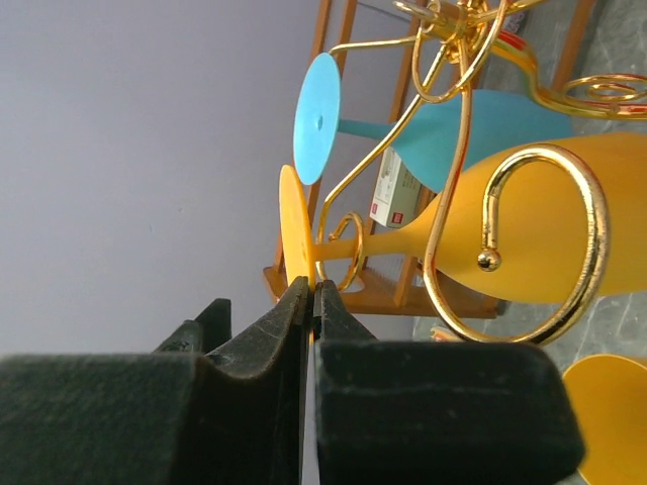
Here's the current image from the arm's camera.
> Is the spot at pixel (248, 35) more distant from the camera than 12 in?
yes
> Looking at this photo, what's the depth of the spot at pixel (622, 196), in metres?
Depth: 0.141 m.
